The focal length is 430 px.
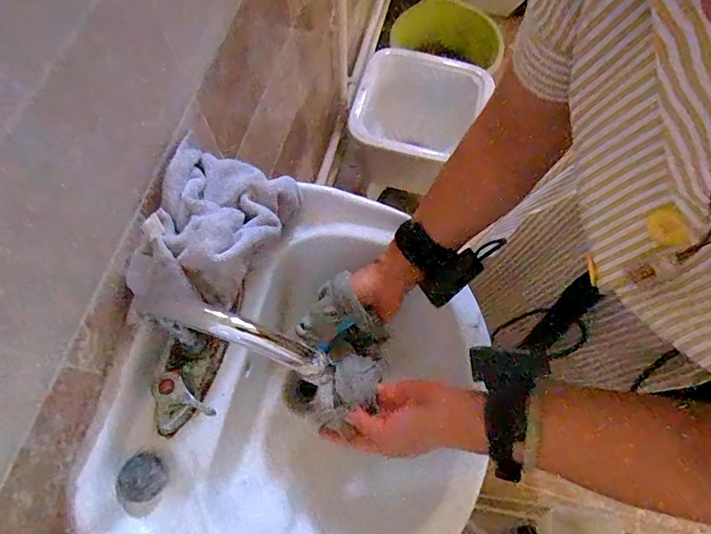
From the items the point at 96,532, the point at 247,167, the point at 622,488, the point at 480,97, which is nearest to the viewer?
the point at 622,488

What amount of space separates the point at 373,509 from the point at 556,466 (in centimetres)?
23.4

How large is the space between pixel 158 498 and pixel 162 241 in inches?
10.22

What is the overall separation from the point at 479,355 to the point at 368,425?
0.141 m

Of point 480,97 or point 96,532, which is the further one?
point 480,97

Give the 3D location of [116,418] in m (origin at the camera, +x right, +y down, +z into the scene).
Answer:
(-0.241, 0.152, 0.429)

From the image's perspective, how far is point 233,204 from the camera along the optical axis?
461 millimetres

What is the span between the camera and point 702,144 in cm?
21.4

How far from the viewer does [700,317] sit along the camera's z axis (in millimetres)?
245

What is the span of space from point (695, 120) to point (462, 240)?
0.281m

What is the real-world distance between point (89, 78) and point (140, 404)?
1.036 feet

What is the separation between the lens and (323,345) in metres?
0.507

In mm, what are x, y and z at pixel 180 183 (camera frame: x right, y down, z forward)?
(-184, -88, 446)

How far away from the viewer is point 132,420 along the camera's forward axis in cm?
43.6

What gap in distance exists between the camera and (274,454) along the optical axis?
53.8 cm

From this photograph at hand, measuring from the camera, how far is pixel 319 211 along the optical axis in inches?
21.90

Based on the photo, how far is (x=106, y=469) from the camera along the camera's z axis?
1.362 feet

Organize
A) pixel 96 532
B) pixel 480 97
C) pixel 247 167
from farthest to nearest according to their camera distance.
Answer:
pixel 480 97 → pixel 247 167 → pixel 96 532

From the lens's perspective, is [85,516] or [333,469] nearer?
[85,516]

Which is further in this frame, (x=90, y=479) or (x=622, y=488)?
(x=90, y=479)

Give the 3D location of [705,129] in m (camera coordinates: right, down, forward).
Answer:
(0.171, -0.067, 0.208)

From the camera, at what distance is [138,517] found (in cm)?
41.5

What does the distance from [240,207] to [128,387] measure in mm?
218
